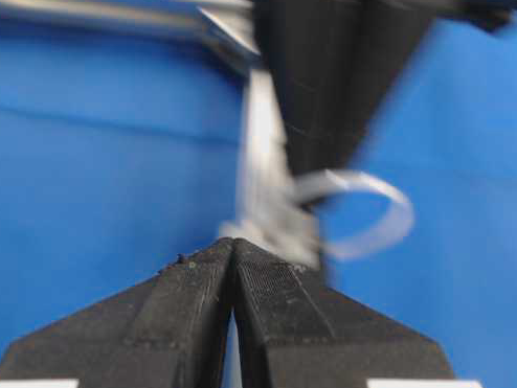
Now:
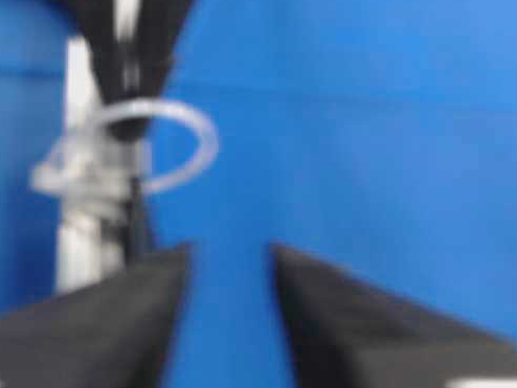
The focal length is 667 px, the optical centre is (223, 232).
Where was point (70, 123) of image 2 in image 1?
[248, 190]
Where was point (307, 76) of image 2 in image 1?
[468, 161]
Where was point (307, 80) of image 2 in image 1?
[468, 164]
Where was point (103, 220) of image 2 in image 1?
hidden
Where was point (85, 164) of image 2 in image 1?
[271, 232]
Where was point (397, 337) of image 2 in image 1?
on the gripper
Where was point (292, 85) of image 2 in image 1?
[453, 168]
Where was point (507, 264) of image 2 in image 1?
out of view
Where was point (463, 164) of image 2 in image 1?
out of view
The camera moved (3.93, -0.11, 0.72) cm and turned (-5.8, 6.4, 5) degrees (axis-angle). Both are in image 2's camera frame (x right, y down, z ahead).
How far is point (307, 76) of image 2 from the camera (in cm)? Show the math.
Match in image 1: (468, 161)
Lens distortion: small
Without the rotation = (468, 161) rotated by (5.8, -6.4, -5) degrees = (380, 78)
Parallax in x = 380 - 307 = 73 px
Pixels from centre = 380 - 223 = 157 px
Depth = (focal length * move right - pixels from centre * move ahead) / parallax = (667 * 3.93 - 157 * 0.72) / 73 = (2621.31 - 113.04) / 73 = 2508.27 / 73 = 34.4 cm
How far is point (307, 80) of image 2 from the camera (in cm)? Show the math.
Match in image 1: (468, 164)
Lens distortion: small
Without the rotation = (468, 164) rotated by (5.8, -6.4, -5) degrees = (380, 81)
Parallax in x = 380 - 307 = 73 px
Pixels from centre = 380 - 223 = 157 px
Depth = (focal length * move right - pixels from centre * move ahead) / parallax = (667 * 3.93 - 157 * 0.72) / 73 = (2621.31 - 113.04) / 73 = 2508.27 / 73 = 34.4 cm
